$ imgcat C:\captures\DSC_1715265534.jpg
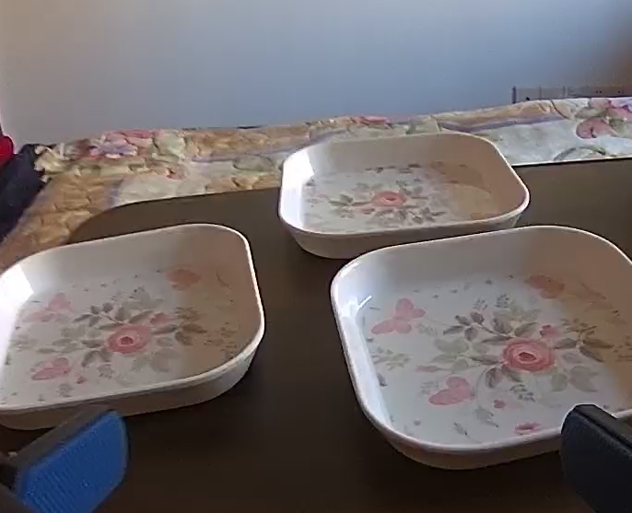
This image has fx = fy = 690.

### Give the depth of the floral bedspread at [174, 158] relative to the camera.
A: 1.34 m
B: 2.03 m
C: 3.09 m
A

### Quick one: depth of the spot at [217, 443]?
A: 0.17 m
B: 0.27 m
B

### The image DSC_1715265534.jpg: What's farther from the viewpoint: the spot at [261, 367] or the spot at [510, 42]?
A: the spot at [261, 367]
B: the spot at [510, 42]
B

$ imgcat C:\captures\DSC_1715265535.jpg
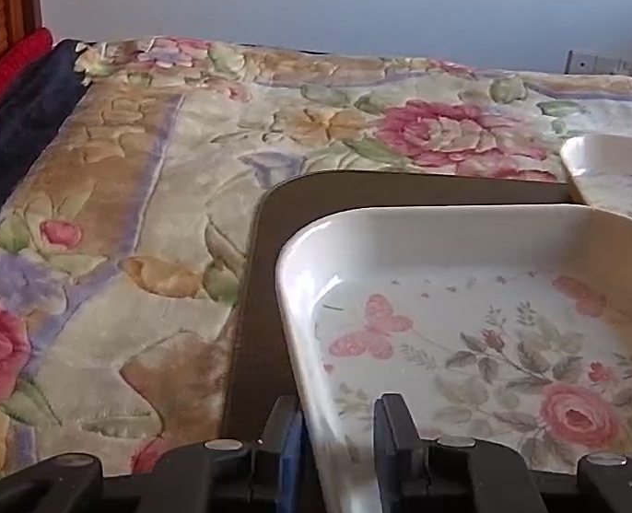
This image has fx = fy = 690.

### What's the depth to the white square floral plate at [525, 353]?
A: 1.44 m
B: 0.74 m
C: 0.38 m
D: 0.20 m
D

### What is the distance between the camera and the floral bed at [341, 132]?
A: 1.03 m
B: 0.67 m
A

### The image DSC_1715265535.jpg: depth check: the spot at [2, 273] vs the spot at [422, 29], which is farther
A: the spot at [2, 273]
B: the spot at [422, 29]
B

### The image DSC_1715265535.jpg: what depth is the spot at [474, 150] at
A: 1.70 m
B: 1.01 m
B

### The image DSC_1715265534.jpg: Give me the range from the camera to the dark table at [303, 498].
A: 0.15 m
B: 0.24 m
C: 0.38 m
B

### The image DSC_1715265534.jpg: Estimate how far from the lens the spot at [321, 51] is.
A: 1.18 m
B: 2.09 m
B

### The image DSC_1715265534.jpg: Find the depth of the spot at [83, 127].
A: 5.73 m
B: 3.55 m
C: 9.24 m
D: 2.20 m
D

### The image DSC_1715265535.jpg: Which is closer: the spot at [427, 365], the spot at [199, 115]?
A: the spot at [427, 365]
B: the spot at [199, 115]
A

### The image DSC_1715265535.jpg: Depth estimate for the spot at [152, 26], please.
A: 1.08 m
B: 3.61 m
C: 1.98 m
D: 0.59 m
C

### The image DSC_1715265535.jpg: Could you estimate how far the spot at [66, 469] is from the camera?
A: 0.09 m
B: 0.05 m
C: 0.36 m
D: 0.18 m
A

